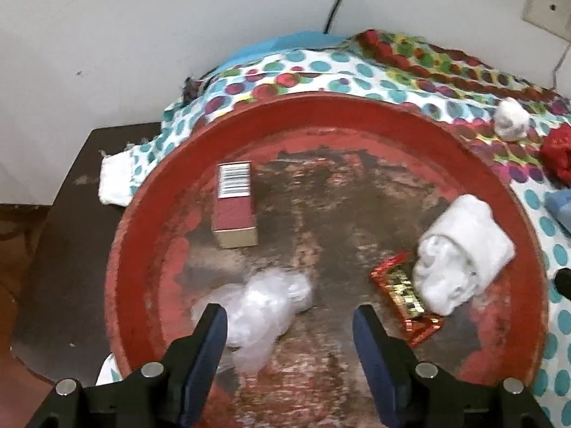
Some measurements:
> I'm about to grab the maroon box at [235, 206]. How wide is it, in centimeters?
3.0 centimeters.
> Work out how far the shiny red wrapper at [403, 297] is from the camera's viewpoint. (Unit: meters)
0.193 meters.
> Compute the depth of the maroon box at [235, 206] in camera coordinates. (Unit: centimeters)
21.9 centimeters.
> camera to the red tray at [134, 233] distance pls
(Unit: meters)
0.211 meters.
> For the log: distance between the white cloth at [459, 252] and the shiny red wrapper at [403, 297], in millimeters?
50 millimeters.
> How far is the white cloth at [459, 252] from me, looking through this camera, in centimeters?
18.5 centimeters.
